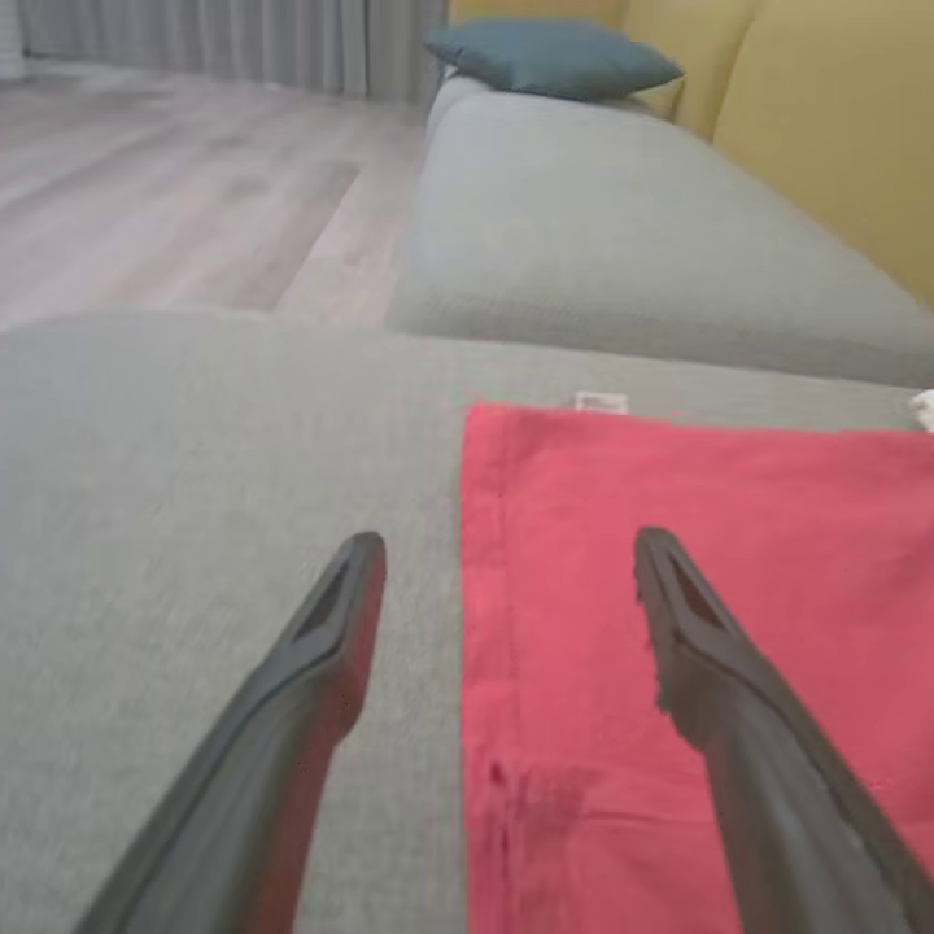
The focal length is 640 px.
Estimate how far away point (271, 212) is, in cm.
163.6
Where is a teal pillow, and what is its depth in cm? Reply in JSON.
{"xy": [572, 60], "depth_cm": 141.0}
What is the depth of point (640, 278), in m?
0.572
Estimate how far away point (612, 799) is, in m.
0.159
